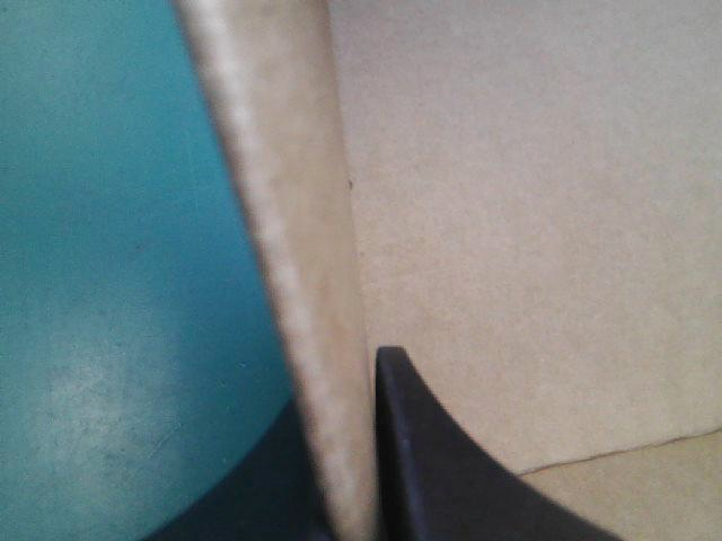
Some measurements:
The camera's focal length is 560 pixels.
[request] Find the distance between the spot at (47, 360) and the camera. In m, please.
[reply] 0.28 m
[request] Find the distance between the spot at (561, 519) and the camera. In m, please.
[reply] 0.06 m
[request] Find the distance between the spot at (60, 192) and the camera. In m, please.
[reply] 0.28 m
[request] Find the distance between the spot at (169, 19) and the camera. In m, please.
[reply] 0.29 m
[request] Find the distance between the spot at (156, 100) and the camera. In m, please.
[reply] 0.29 m
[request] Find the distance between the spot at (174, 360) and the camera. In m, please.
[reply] 0.28 m
